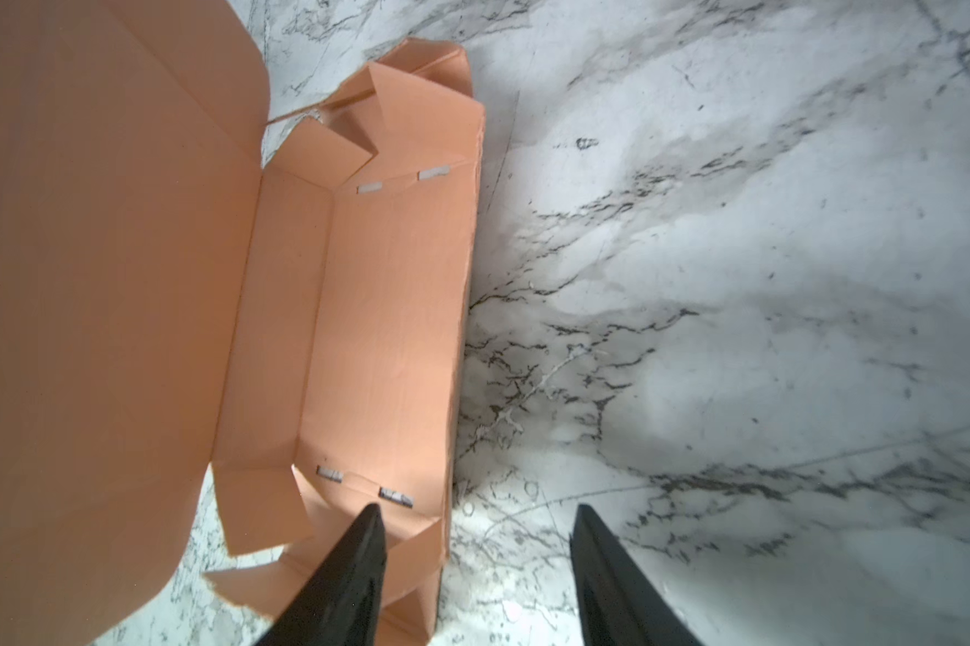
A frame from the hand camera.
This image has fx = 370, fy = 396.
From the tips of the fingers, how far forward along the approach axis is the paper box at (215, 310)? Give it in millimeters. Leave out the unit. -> 84
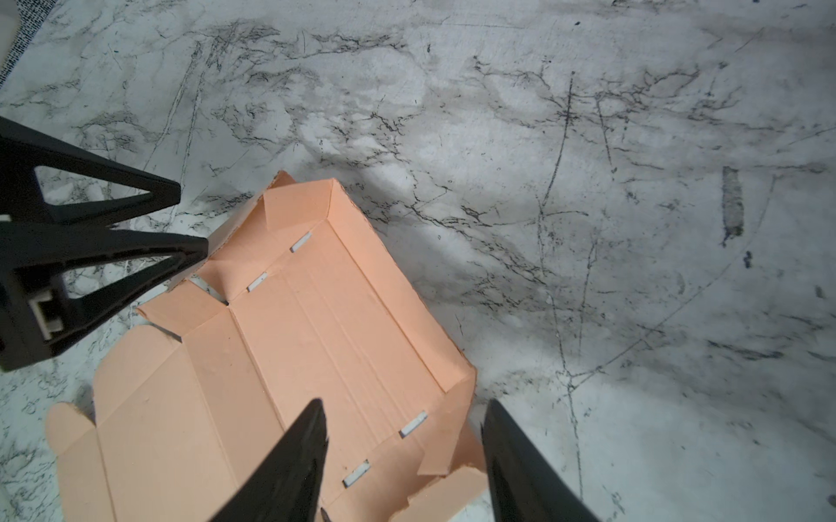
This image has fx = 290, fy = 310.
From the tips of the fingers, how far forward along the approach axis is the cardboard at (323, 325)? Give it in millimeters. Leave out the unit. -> 102
